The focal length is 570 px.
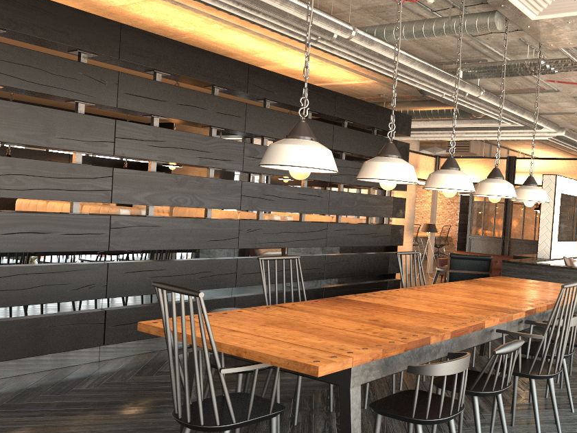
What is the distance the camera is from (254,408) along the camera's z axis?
9.02 feet

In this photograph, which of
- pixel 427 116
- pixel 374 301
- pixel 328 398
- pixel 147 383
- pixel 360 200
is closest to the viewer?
pixel 374 301

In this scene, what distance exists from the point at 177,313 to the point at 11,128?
6.41 feet

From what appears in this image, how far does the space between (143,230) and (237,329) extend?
287cm

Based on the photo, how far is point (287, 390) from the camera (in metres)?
4.48

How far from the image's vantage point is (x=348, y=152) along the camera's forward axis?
7.22 m

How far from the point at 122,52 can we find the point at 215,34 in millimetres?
1501

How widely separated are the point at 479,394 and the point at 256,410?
1.10 meters

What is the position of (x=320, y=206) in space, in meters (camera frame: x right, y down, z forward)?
(0.36, -0.12, 6.92)

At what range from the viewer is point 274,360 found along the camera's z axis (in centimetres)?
239

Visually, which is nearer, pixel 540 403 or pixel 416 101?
pixel 540 403

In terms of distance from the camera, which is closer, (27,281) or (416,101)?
(27,281)

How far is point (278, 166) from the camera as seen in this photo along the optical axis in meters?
3.01

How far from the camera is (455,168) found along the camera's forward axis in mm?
3692

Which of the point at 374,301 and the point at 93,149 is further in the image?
the point at 93,149

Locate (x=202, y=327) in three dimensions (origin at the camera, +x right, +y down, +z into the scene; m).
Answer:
(-0.32, 0.44, 2.48)

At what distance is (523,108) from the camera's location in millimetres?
6659

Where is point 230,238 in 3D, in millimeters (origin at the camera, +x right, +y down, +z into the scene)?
(-525, 219, 6138)

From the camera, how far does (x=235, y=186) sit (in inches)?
242

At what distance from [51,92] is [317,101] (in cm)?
264

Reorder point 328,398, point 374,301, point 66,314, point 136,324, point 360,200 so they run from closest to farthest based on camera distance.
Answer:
point 374,301, point 328,398, point 66,314, point 136,324, point 360,200

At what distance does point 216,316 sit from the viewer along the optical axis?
10.5ft

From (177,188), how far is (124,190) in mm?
455
